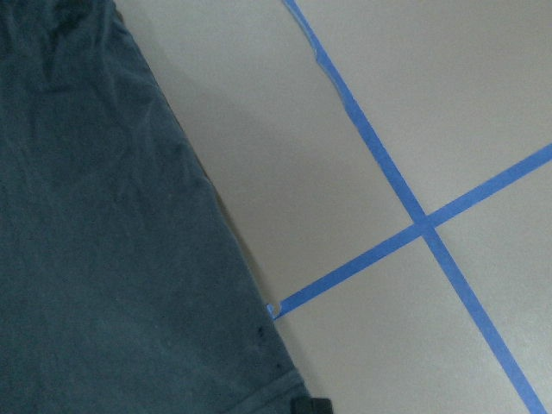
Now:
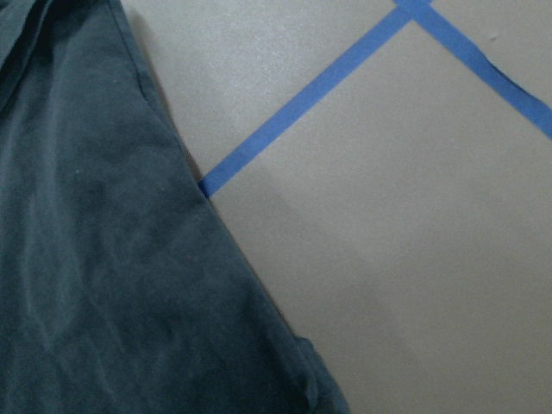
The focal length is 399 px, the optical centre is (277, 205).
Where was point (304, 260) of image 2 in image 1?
out of view
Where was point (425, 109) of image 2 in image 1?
out of view
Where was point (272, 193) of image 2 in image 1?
out of view
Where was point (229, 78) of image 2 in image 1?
out of view
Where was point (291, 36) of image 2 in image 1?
out of view
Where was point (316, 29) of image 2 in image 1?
out of view
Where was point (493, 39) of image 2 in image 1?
out of view
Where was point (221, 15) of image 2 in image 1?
out of view
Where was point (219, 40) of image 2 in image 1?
out of view
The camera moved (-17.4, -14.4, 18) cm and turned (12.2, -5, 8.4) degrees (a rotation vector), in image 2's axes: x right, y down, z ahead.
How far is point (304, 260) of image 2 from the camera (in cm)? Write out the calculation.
Same point in image 1: out of view, so can't triangulate
Depth by eye ≈ 17.9 cm
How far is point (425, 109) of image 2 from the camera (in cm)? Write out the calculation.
Same point in image 1: out of view, so can't triangulate
Depth by eye ≈ 18.0 cm
